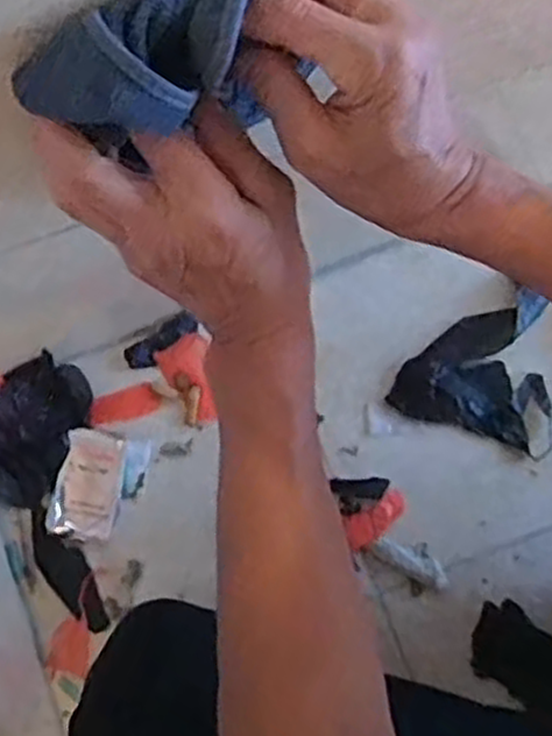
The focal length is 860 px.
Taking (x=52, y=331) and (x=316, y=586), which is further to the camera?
(x=52, y=331)

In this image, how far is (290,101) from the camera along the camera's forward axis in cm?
36.7

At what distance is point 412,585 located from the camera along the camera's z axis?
29.64 inches

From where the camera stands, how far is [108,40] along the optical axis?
0.327 meters

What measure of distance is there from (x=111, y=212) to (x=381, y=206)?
0.388 feet

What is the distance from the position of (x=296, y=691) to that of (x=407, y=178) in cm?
21.3

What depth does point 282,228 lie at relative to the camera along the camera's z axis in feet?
1.297

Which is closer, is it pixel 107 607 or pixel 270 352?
pixel 270 352

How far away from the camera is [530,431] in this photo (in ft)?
2.599

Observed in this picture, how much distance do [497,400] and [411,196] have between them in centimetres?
45.9

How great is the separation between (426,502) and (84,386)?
327 millimetres

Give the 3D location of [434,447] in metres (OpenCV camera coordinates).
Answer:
(0.144, 0.073, 0.788)

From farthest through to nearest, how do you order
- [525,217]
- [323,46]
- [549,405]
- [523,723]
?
[549,405] → [523,723] → [525,217] → [323,46]

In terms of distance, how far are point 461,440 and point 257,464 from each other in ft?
1.456

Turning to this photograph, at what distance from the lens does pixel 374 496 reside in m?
0.771

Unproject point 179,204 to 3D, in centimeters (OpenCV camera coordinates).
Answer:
(-4.2, -7.1, 37.2)

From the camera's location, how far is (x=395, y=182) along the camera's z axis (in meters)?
0.369

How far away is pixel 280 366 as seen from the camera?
394 millimetres

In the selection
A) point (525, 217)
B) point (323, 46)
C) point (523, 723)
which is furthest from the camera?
point (523, 723)

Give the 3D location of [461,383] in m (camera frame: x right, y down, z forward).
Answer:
(0.169, 0.015, 0.795)

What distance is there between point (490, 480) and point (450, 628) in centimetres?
13.6

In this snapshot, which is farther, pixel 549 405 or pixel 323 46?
pixel 549 405

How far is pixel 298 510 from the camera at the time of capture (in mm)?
374
